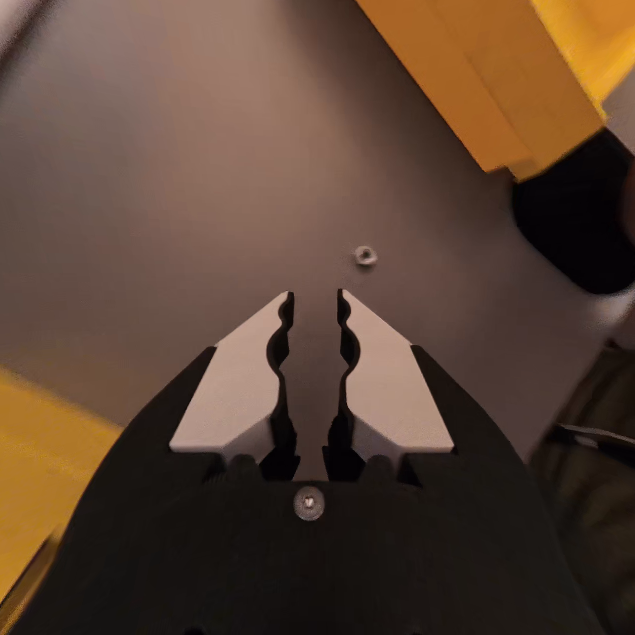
Work out whether the grey table at (172, 172) or point (467, 156) is the more distant one.
Point (467, 156)
How far is the yellow box at (481, 79) from me, looking through this camera?
19.6 cm
I need to know if point (289, 88) is closer than 38 cm to the camera.
Yep
Give an estimate of the distance between point (124, 185) and the yellow box at (481, 79).
28.1 cm
From where this photo was taken, how far away is point (60, 420)?
19.6 cm
which is deeper point (3, 409) or point (98, 181)
Point (98, 181)
